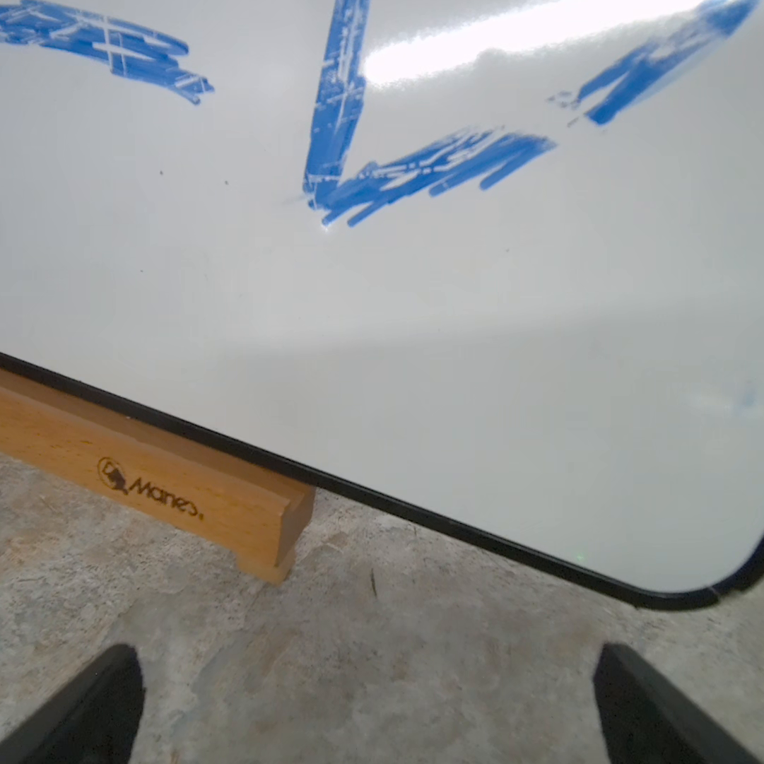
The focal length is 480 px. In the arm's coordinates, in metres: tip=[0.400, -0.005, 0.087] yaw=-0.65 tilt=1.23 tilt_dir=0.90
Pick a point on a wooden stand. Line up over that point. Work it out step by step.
Wooden stand: at (140, 465)
Going straight down, the gripper lands at: (366, 750)
Error right in the picture ≈ -0.070 m
Error up in the picture ≈ 0.055 m
Picture right, in the arm's axes = (cos(yaw), sin(yaw)) = (cos(-0.65), sin(-0.65)) = (0.796, -0.605)
Picture up, in the arm's axes = (-sin(yaw), cos(yaw)) = (0.605, 0.796)
Move = error right · picture right + error up · picture up = -0.070 · (0.796, -0.605) + 0.055 · (0.605, 0.796) = (-0.022, 0.086) m
Goal = tip + move = (0.400, -0.005) + (-0.022, 0.086) = (0.378, 0.081) m
Length of the move = √((-0.022)² + 0.086²) = 0.089 m
Already lined up (within 0.02 m)? 0.089 ≥ 0.02, so no
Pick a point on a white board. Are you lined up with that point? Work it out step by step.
White board: at (569, 353)
Going straight down, the gripper lands at: (366, 750)
Error right in the picture ≈ 0.045 m
Error up in the picture ≈ 0.059 m
Picture right, in the arm's axes = (cos(yaw), sin(yaw)) = (cos(-0.65), sin(-0.65)) = (0.796, -0.605)
Picture up, in the arm's axes = (-sin(yaw), cos(yaw)) = (0.605, 0.796)
Move = error right · picture right + error up · picture up = 0.045 · (0.796, -0.605) + 0.059 · (0.605, 0.796) = (0.072, 0.020) m
Goal = tip + move = (0.400, -0.005) + (0.072, 0.020) = (0.472, 0.015) m
Length of the move = √(0.072² + 0.020²) = 0.075 m
Lined up (within 0.02 m)? 0.075 ≥ 0.02, so no
